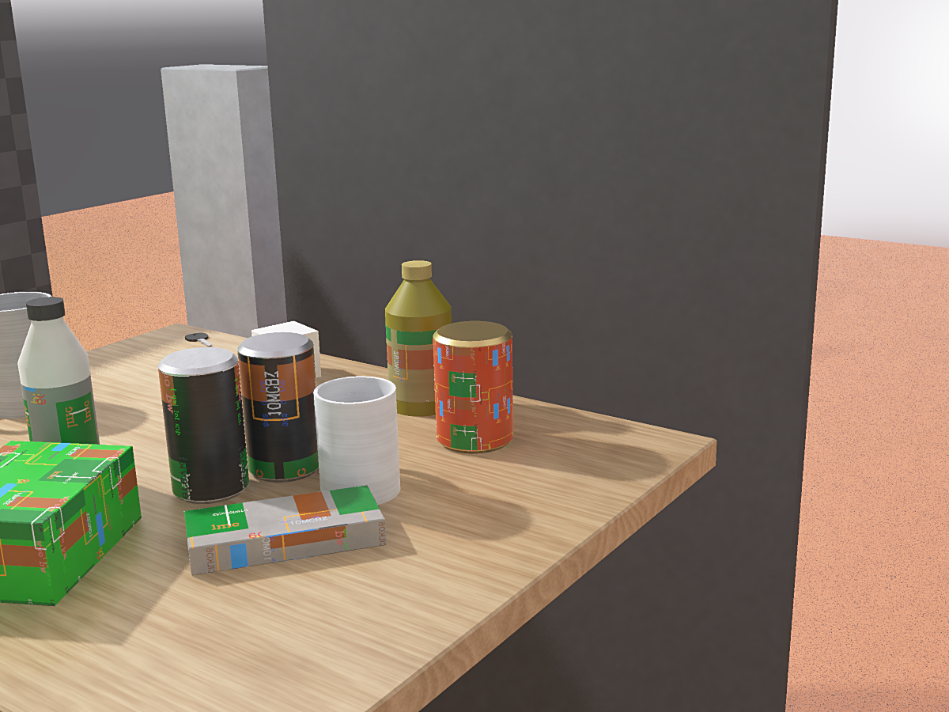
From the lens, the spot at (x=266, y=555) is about 85cm away.
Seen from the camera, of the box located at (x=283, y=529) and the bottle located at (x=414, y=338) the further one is the bottle.
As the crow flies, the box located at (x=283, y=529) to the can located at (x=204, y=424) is 13cm.
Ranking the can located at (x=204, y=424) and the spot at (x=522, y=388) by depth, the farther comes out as the spot at (x=522, y=388).
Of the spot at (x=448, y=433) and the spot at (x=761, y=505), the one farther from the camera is the spot at (x=761, y=505).
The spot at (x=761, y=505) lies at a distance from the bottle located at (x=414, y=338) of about 47cm.
